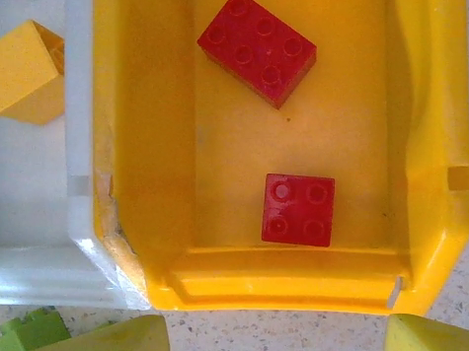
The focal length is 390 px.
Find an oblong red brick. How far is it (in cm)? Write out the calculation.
Position in the image: (257, 47)
Edge pixels: (236, 76), (279, 20)
Span in pixels = √((279 - 236)² + (76 - 20)²) = 71 px
True span ≈ 3.2 cm
Distance from the camera = focal length × true span / span in pixels = 390 × 3.2 / 71 = 17.6 cm
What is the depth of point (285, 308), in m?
0.167
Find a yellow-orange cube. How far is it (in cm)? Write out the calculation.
Position in the image: (20, 71)
Edge pixels: (16, 28), (16, 119)
Span in pixels = 119 - 28 = 91 px
True span ≈ 4.4 cm
Distance from the camera = focal length × true span / span in pixels = 390 × 4.4 / 91 = 18.9 cm
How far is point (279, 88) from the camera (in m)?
0.180
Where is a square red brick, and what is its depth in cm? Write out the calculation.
Position in the image: (298, 209)
Edge pixels: (264, 207), (333, 213)
Span in pixels = √((333 - 264)² + (213 - 207)²) = 69 px
True span ≈ 3.1 cm
Distance from the camera = focal length × true span / span in pixels = 390 × 3.1 / 69 = 17.5 cm
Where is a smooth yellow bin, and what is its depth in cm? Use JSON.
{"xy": [427, 148], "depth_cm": 12.4}
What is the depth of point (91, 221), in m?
0.128
